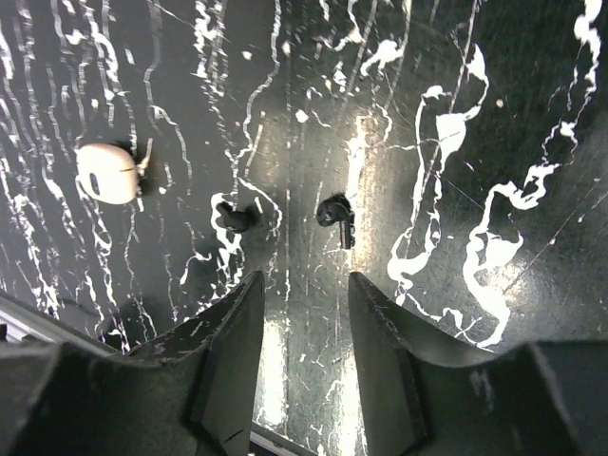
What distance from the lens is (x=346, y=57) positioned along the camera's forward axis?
18.5cm

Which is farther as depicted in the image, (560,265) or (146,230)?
(146,230)

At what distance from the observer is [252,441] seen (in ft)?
1.088

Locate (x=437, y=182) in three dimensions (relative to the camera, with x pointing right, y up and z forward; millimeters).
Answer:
(64, 24, 183)

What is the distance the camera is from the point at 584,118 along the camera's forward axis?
14.7 cm

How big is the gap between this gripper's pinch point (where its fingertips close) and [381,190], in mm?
76

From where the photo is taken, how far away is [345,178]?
0.206m

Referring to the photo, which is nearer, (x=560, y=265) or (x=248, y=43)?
(x=560, y=265)

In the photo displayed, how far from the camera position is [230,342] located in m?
0.089

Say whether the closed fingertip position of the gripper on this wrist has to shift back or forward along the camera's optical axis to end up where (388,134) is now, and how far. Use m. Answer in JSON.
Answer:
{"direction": "forward", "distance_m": 0.038}

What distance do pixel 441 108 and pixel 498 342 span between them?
0.123 metres

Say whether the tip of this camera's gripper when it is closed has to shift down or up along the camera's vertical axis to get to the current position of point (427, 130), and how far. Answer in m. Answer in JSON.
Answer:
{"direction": "up", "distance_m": 0.068}

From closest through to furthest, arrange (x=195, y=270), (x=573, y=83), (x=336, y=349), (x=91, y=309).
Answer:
(x=573, y=83), (x=336, y=349), (x=195, y=270), (x=91, y=309)

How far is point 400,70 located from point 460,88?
29 mm

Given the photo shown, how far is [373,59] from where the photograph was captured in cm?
17.9

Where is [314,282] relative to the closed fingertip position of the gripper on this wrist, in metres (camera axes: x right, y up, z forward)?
(0.006, -0.013, 0.091)

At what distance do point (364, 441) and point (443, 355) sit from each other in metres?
0.233

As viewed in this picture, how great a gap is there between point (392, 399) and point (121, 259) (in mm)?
331

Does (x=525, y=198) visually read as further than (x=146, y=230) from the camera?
No

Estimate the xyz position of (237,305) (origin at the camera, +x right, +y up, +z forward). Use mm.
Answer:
(-20, -21, 104)

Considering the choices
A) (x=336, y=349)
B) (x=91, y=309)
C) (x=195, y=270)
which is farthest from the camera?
(x=91, y=309)

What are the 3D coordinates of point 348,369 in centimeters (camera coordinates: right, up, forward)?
(2.7, -9.2, 24.9)

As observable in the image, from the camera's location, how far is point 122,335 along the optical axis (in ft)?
1.274

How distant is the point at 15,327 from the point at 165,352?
1.970 feet

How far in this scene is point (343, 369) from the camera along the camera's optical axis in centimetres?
25.1

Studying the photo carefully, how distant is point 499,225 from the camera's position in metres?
0.175

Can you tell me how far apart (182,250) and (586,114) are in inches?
10.40
